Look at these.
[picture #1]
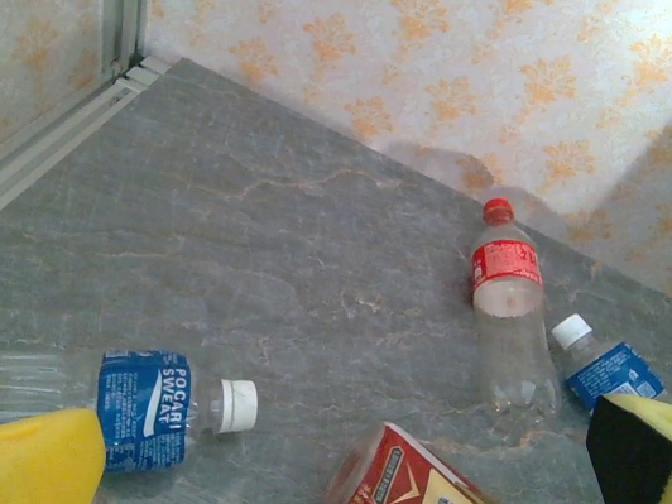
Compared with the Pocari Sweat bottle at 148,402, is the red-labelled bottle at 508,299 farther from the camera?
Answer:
yes
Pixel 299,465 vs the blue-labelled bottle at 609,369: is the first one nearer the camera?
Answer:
yes
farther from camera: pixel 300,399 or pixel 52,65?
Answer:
pixel 52,65
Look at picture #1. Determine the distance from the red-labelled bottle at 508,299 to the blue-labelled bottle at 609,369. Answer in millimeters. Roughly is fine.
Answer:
about 97 mm
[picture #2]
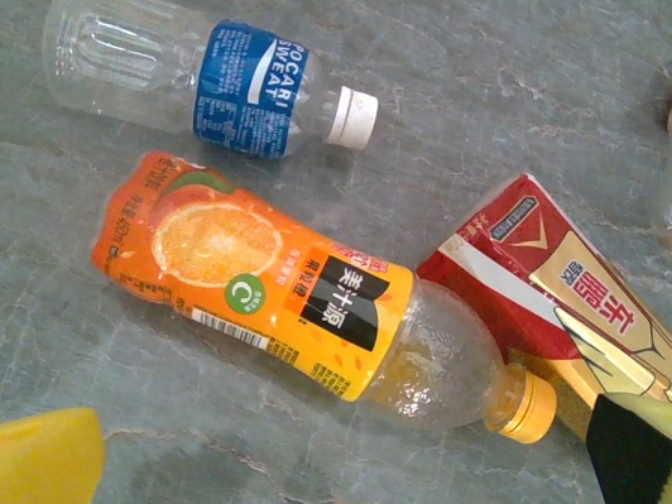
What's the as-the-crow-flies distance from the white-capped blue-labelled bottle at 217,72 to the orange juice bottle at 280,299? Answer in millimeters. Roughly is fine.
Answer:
about 113 mm
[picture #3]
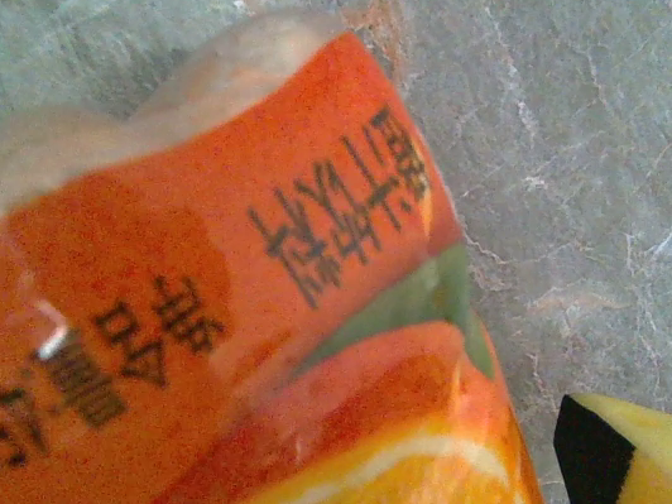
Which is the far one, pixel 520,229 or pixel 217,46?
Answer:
pixel 520,229
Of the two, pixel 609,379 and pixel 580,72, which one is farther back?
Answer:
pixel 609,379
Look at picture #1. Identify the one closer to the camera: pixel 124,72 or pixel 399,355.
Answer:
pixel 399,355
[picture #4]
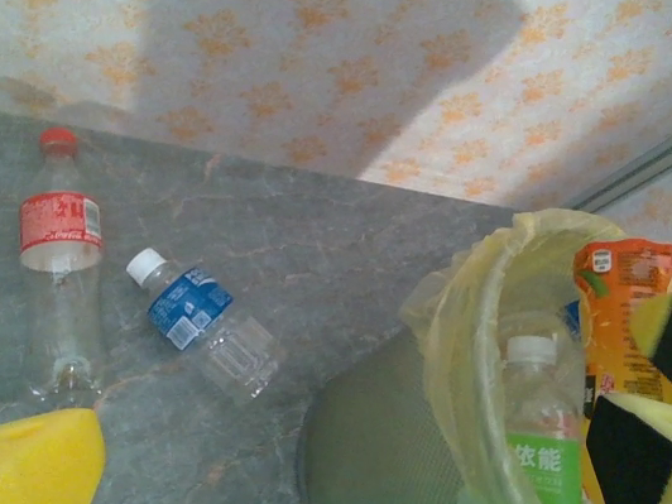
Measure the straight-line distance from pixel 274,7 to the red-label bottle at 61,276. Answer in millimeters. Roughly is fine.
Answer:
about 284 mm
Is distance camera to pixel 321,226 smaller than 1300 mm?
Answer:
yes
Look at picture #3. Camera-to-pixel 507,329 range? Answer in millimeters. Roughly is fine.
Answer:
about 114 mm
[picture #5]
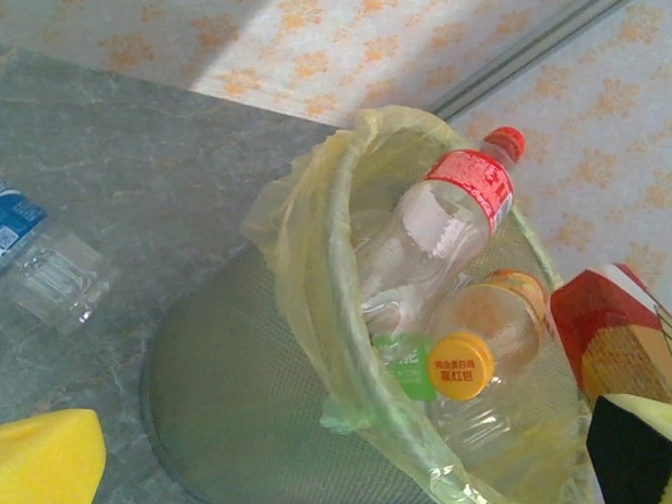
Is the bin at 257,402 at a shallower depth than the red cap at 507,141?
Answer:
yes
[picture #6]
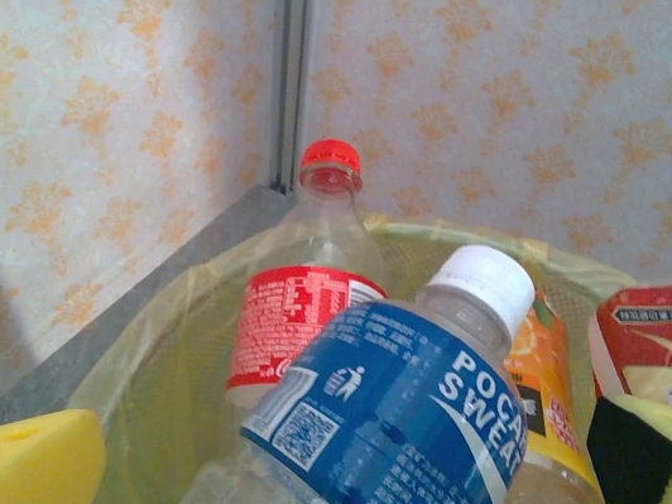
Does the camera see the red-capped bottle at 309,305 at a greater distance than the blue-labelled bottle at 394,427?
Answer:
yes
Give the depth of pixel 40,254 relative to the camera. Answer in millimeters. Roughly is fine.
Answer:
about 429 mm
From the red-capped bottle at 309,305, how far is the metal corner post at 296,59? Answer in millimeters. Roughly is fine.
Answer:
about 497 mm
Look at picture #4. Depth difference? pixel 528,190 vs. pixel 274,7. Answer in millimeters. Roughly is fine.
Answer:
about 343 mm
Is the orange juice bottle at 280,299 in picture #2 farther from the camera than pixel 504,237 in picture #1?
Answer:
no
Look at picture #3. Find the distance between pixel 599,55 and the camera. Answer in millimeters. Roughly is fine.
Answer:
about 103 mm
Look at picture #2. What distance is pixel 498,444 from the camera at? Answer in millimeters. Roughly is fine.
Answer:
about 249 mm
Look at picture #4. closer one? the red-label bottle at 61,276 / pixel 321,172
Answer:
the red-label bottle at 61,276
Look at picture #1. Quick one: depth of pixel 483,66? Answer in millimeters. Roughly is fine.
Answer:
about 486 mm
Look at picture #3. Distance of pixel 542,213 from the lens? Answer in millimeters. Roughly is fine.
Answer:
about 109 mm
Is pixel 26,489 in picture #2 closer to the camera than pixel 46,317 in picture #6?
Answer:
yes
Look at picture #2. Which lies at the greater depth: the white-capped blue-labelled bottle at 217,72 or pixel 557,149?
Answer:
pixel 557,149
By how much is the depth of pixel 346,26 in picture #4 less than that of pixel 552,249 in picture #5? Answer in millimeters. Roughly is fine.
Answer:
266 mm
